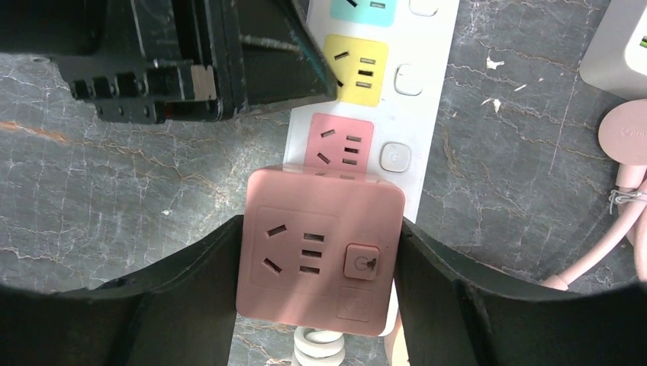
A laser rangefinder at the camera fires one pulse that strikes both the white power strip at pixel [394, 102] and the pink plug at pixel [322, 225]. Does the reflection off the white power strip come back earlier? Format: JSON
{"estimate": "no"}
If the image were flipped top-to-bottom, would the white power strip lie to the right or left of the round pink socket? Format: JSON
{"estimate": "left"}
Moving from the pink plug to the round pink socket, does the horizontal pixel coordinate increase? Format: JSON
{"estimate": "yes"}
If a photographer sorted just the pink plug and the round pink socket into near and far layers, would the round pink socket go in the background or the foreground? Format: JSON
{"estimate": "the background"}
